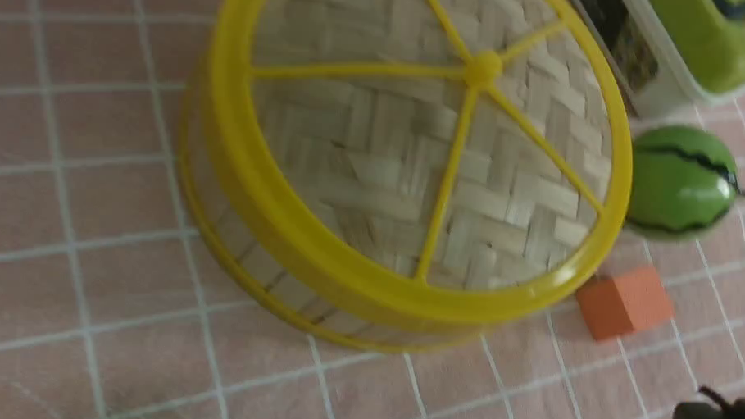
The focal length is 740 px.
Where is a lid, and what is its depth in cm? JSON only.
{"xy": [427, 147], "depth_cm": 31.8}
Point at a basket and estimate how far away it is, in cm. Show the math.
Position in the image: (230, 245)
Edge pixels: (177, 159), (632, 159)
Size in the image = 632 − 177 = 455 px
Physical size ≈ 22.5 cm
Depth = focal length × physical size / size in the image = 740 × 22.5 / 455 = 36.6 cm
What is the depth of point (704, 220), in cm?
44.9
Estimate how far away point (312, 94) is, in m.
0.307
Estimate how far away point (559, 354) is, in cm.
42.7
